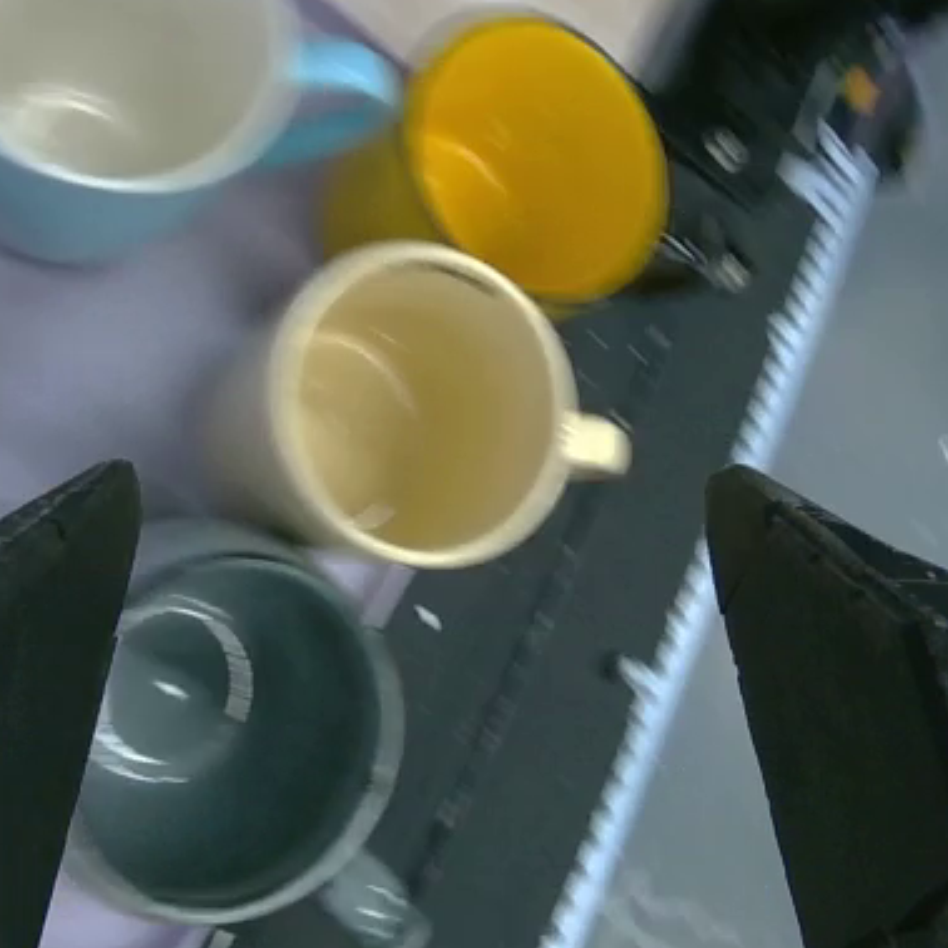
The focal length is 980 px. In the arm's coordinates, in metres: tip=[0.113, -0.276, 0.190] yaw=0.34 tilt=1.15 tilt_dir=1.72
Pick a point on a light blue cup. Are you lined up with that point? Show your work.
Light blue cup: at (106, 48)
Where the gripper would land, going straight down: (271, 533)
Gap right in the picture ≈ -0.047 m
Gap up in the picture ≈ 0.135 m
Picture right, in the arm's axes = (cos(yaw), sin(yaw)) = (cos(0.34), sin(0.34)) = (0.943, 0.333)
Picture up, in the arm's axes = (-sin(yaw), cos(yaw)) = (-0.333, 0.943)
Move = gap right × picture right + gap up × picture up = -0.047 × (0.943, 0.333) + 0.135 × (-0.333, 0.943) = (-0.089, 0.112) m
Goal = tip + move = (0.113, -0.276) + (-0.089, 0.112) = (0.024, -0.164) m
Distance to move = √((-0.089)² + 0.112²) = 0.143 m
Lined up (within 0.02 m)? 0.143 ≥ 0.02, so no
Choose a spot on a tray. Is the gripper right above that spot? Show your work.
Tray: at (94, 362)
Where the gripper would land, going straight down: (271, 533)
Gap right in the picture ≈ -0.040 m
Gap up in the picture ≈ 0.055 m
Picture right, in the arm's axes = (cos(yaw), sin(yaw)) = (cos(0.34), sin(0.34)) = (0.943, 0.333)
Picture up, in the arm's axes = (-sin(yaw), cos(yaw)) = (-0.333, 0.943)
Move = gap right × picture right + gap up × picture up = -0.040 × (0.943, 0.333) + 0.055 × (-0.333, 0.943) = (-0.056, 0.039) m
Goal = tip + move = (0.113, -0.276) + (-0.056, 0.039) = (0.057, -0.237) m
Distance to move = √((-0.056)² + 0.039²) = 0.068 m
Lined up (within 0.02 m)? 0.068 ≥ 0.02, so no
